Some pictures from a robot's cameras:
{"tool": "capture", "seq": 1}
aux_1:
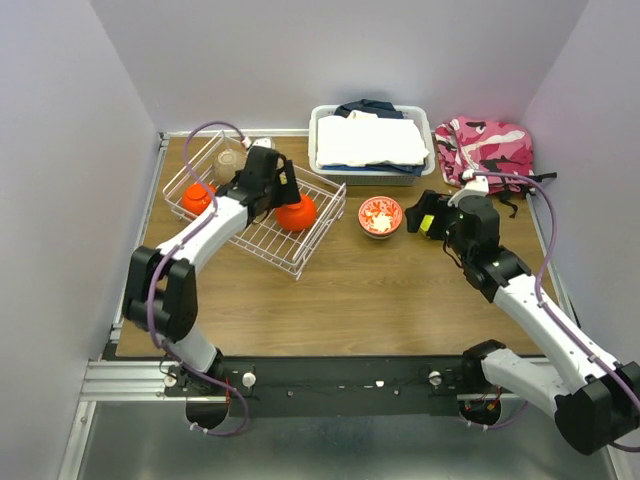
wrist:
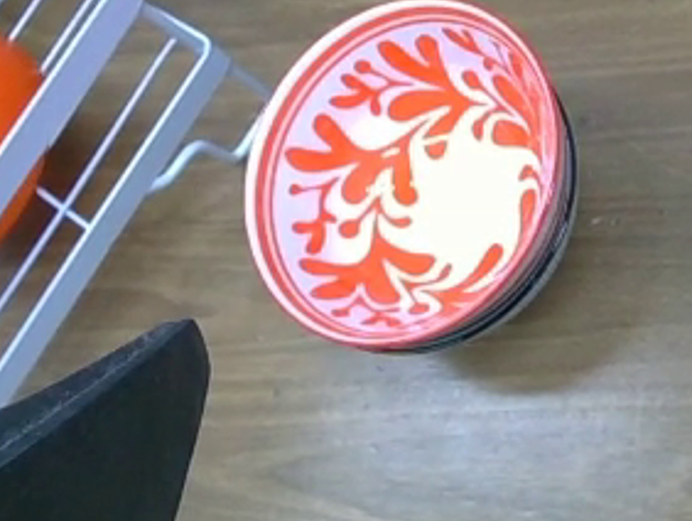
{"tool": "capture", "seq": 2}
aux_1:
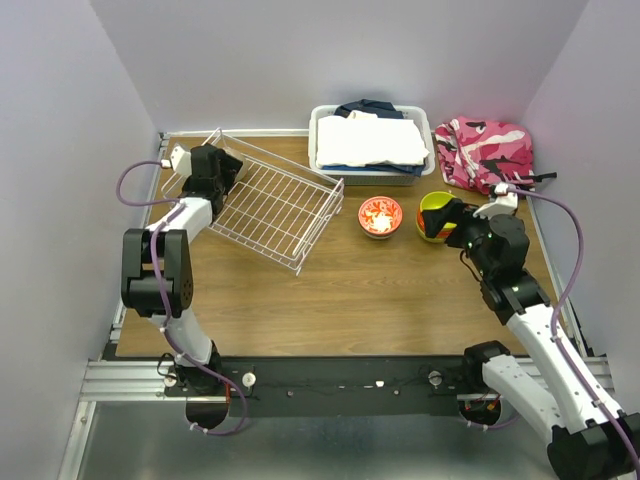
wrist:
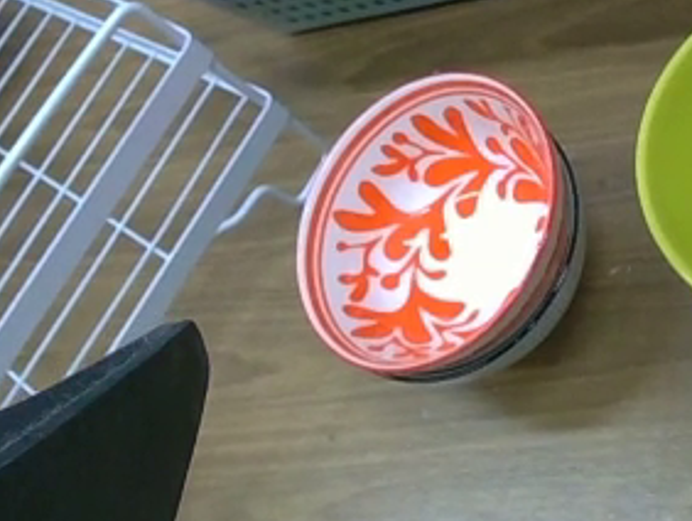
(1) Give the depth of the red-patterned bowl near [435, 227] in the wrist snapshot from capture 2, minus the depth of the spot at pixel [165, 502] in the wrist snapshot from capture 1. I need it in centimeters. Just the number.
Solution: 25.5
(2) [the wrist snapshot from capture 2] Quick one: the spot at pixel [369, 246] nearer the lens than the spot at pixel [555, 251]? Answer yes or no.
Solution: no
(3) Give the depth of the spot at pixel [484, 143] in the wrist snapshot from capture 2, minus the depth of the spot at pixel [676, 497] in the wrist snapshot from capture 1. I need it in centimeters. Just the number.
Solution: 6.7
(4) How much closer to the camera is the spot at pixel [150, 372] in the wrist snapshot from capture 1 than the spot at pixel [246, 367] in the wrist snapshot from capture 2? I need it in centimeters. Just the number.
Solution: 33.2
